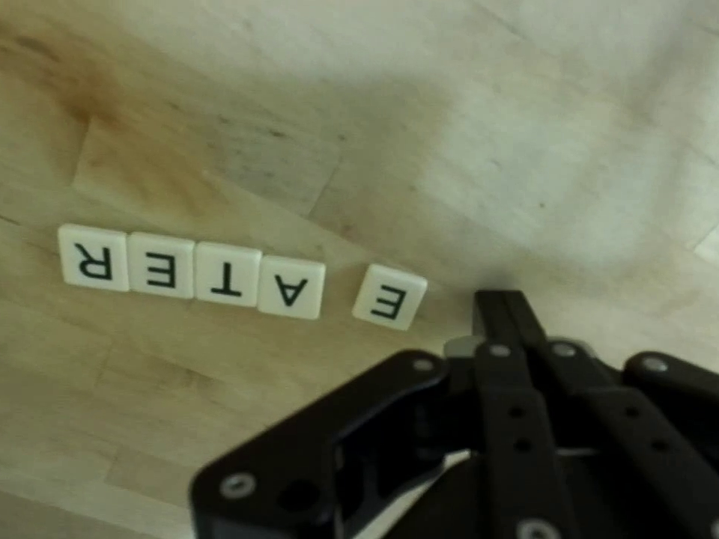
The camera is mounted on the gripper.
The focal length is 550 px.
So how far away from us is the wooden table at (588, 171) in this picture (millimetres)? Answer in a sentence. The depth of the wooden table at (588, 171) is 147 millimetres.
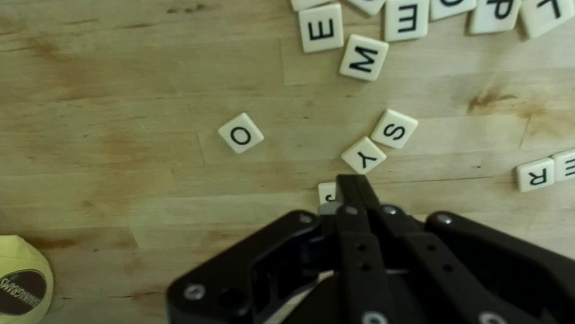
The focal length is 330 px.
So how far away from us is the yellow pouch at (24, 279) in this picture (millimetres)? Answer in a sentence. The depth of the yellow pouch at (24, 279) is 224 millimetres.
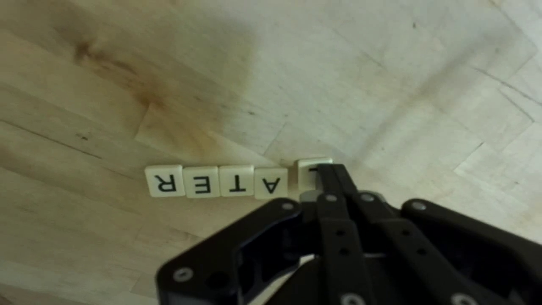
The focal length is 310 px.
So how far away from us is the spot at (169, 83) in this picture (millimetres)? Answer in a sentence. The depth of the spot at (169, 83) is 141 millimetres.
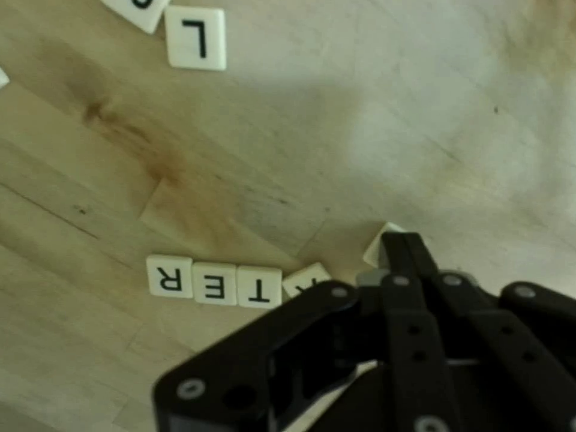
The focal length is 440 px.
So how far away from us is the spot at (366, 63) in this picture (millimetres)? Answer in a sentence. The depth of the spot at (366, 63) is 146 millimetres.
